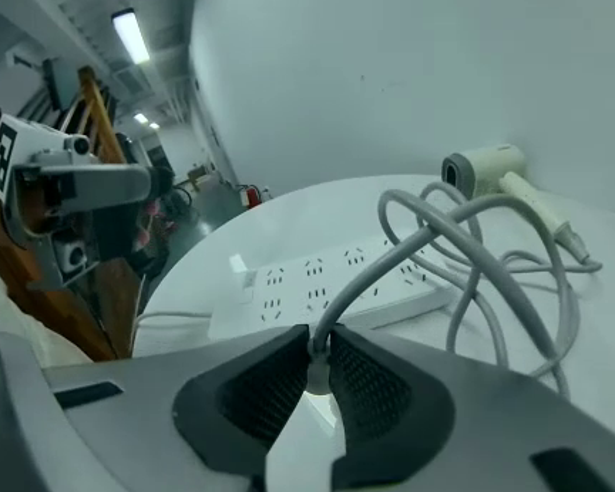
Q1. I'm wondering how far the surface at x=212, y=249 is from the strip at x=335, y=275. Tell me briefly.
A1. Roughly 10.7 inches.

Q2. The surface at x=212, y=249 or the strip at x=335, y=275, farther from camera? Answer in a sentence.
A2. It would be the surface at x=212, y=249.

Q3. Would you say the surface at x=187, y=105 or the surface at x=282, y=260 is farther from the camera? Answer in a sentence.
A3. The surface at x=187, y=105 sits farther back.

Q4. How far does the camera sit from the surface at x=306, y=185? Answer in a sentence.
A4. The depth is 38.1 inches.

Q5. How far from the surface at x=282, y=260 is the surface at x=516, y=152? Tell me briefly.
A5. Roughly 14.9 inches.

Q6. Determine whether the surface at x=516, y=152 or the surface at x=406, y=47 is closer to the camera. Answer in a sentence.
A6. The surface at x=516, y=152 is nearer the lens.

